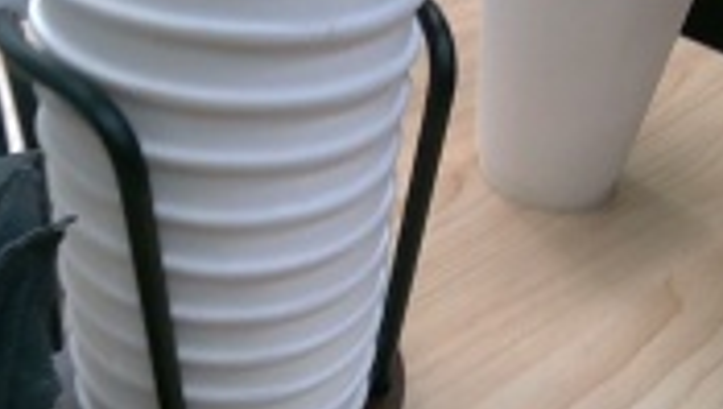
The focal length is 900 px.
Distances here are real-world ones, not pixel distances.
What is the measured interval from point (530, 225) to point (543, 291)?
4.1 centimetres

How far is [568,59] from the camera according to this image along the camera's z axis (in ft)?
1.07

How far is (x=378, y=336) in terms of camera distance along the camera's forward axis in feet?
0.84

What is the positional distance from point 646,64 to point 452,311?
11.7 centimetres

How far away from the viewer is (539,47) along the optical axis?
0.33 m

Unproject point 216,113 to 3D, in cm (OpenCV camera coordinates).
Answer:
(-2.8, -1.8, 17.6)

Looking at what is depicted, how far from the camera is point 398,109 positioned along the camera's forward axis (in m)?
0.20

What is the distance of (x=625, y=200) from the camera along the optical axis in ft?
1.25

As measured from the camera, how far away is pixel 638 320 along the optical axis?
321 mm

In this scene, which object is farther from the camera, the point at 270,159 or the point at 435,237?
the point at 435,237

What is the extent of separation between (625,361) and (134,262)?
7.15 inches

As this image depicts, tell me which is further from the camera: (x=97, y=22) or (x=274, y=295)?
(x=274, y=295)

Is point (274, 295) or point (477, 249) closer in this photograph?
point (274, 295)

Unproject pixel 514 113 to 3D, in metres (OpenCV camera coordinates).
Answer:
(0.060, -0.036, 0.354)

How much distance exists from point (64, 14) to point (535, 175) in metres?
0.23

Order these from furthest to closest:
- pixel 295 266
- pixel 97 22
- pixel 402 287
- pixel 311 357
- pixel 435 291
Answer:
pixel 435 291 → pixel 402 287 → pixel 311 357 → pixel 295 266 → pixel 97 22

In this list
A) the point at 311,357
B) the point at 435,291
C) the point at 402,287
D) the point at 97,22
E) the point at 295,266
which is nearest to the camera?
the point at 97,22

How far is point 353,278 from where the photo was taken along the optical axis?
0.724 feet

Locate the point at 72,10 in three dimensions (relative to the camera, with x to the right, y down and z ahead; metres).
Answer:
(-0.057, -0.038, 0.175)

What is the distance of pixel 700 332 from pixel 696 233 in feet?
0.20

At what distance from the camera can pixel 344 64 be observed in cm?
17.9

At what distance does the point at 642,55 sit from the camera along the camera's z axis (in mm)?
326

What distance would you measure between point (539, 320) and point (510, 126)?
0.08 meters
